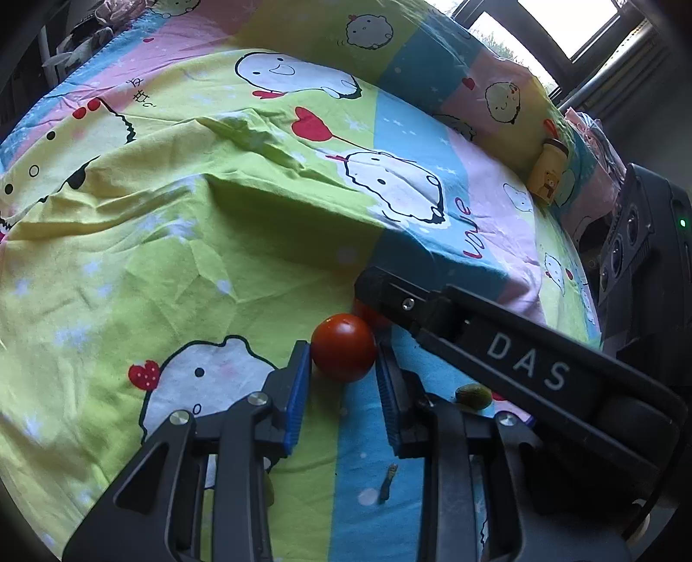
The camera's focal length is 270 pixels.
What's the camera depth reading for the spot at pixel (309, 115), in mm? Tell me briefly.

199 mm or so.

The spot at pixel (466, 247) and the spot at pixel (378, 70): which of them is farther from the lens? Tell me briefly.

the spot at pixel (378, 70)

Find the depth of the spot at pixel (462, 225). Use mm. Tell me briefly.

Somewhere near 222 mm.

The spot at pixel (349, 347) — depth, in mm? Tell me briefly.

Somewhere near 109 mm.

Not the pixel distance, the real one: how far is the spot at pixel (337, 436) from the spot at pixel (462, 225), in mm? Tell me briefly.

It's about 199 mm.

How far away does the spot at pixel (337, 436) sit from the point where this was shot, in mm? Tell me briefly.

Somewhere near 116 mm.

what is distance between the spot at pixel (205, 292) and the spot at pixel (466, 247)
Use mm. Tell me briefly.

~171 mm

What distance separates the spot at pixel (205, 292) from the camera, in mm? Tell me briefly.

104 mm, roughly.

